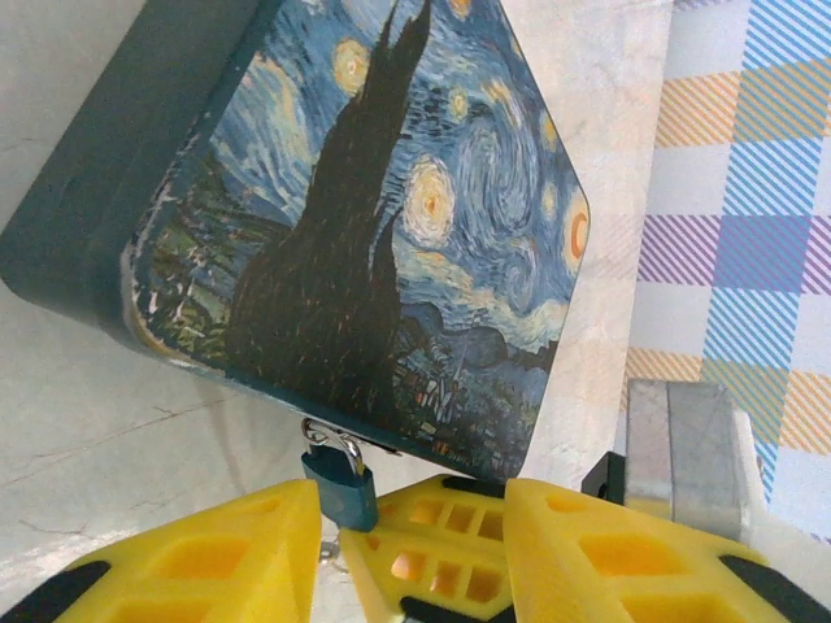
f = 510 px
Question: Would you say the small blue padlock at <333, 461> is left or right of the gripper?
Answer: Looks like left.

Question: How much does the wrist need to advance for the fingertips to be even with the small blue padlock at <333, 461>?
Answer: I'd say 56 mm.

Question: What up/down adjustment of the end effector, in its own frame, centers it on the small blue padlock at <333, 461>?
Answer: It's 40 mm down in the gripper's frame.

